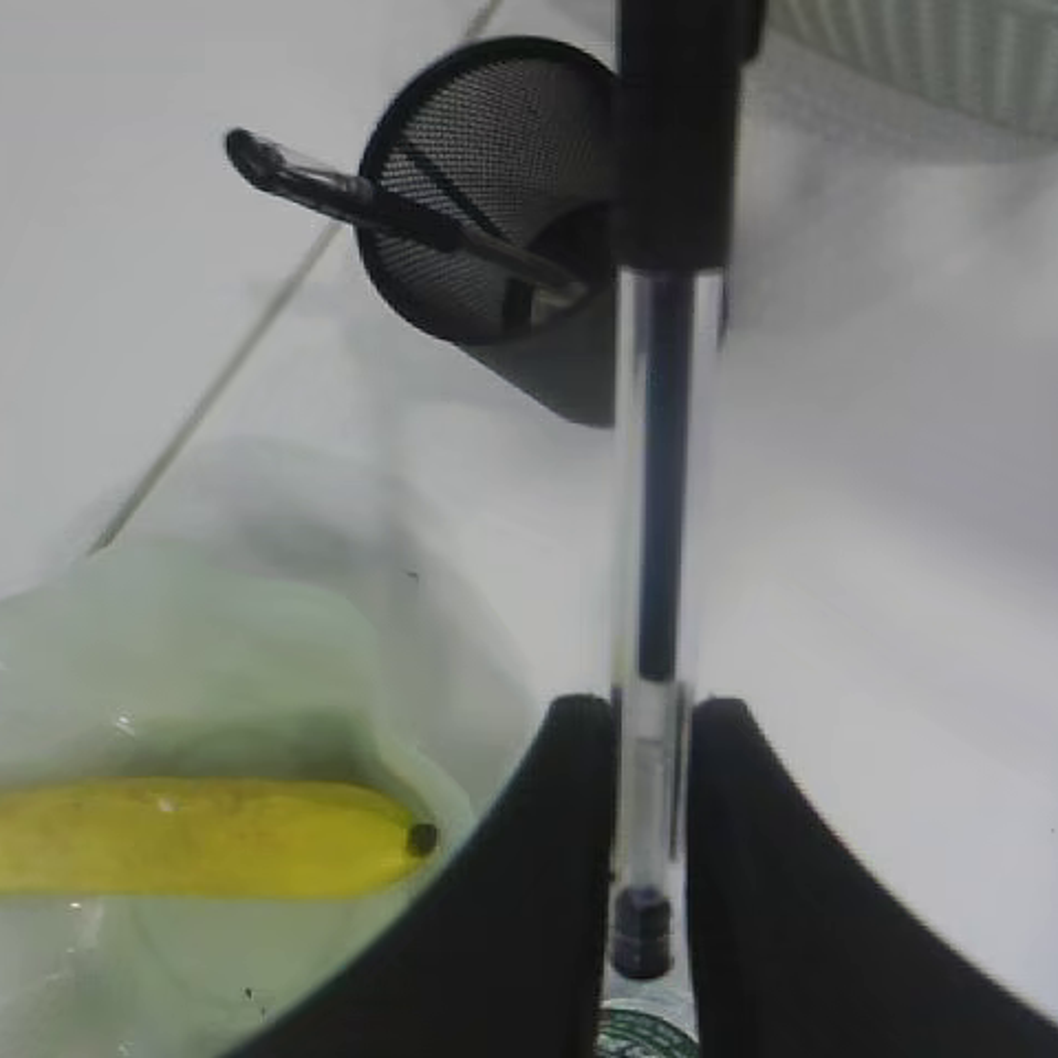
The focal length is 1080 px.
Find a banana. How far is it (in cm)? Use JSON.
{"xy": [263, 838], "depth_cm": 34.2}
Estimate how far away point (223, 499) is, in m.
0.411
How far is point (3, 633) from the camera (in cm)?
36.7
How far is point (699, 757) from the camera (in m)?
0.104
